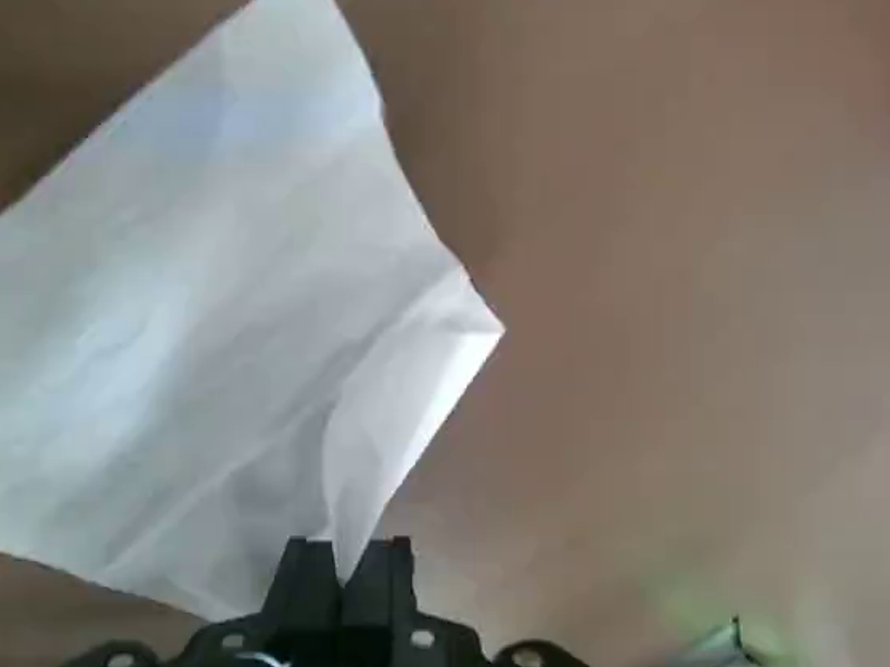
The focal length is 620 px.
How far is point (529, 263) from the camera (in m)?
0.16
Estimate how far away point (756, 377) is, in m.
0.23
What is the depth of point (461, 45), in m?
0.13
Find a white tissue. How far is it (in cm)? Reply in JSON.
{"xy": [196, 353], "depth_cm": 14.8}
